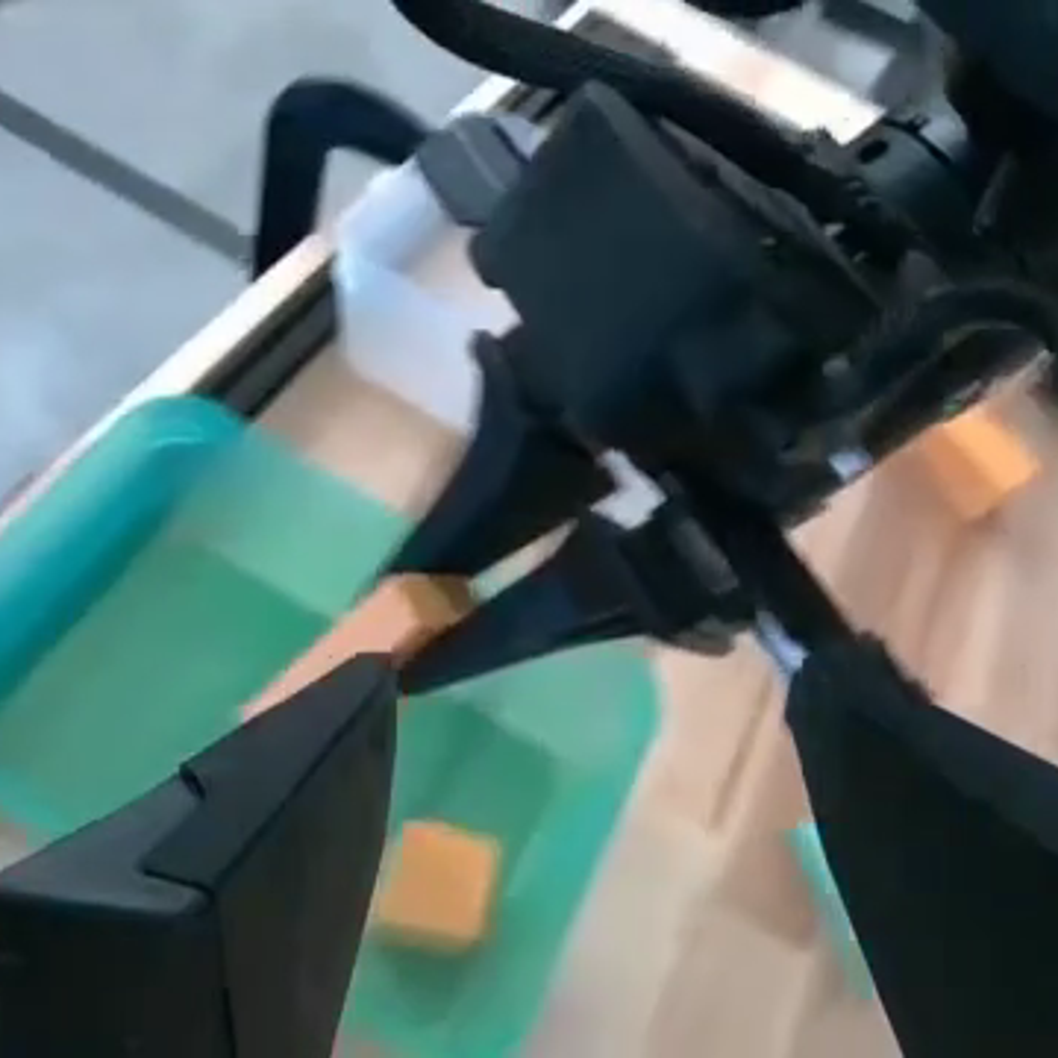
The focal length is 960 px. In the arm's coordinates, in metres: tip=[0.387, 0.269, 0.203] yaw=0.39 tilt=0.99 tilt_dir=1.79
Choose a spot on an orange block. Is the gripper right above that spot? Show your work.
Orange block: at (433, 909)
Spot straight below the gripper: (392, 1010)
Gap right in the image ~ 0.006 m
Gap up in the image ~ 0.022 m
Image right, in the arm's axes = (cos(yaw), sin(yaw)) = (cos(0.39), sin(0.39)) = (0.925, 0.380)
Image up, in the arm's axes = (-sin(yaw), cos(yaw)) = (-0.380, 0.925)
Move = gap right * image right + gap up * image up = 0.006 * (0.925, 0.380) + 0.022 * (-0.380, 0.925) = (-0.003, 0.023) m
Goal = tip + move = (0.387, 0.269) + (-0.003, 0.023) = (0.384, 0.292) m
Length of the move = sqrt((-0.003)**2 + 0.023**2) = 0.023 m
Lined up (within 0.02 m)? 0.023 >= 0.02, so no
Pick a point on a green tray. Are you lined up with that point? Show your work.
Green tray: at (80, 662)
Spot straight below the gripper: (392, 1010)
Gap right in the image ~ -0.110 m
Gap up in the image ~ 0.098 m
Image right, in the arm's axes = (cos(yaw), sin(yaw)) = (cos(0.39), sin(0.39)) = (0.925, 0.380)
Image up, in the arm's axes = (-sin(yaw), cos(yaw)) = (-0.380, 0.925)
Move = gap right * image right + gap up * image up = -0.110 * (0.925, 0.380) + 0.098 * (-0.380, 0.925) = (-0.139, 0.049) m
Goal = tip + move = (0.387, 0.269) + (-0.139, 0.049) = (0.248, 0.318) m
Length of the move = sqrt((-0.139)**2 + 0.049**2) = 0.147 m
Lined up (within 0.02 m)? 0.147 >= 0.02, so no
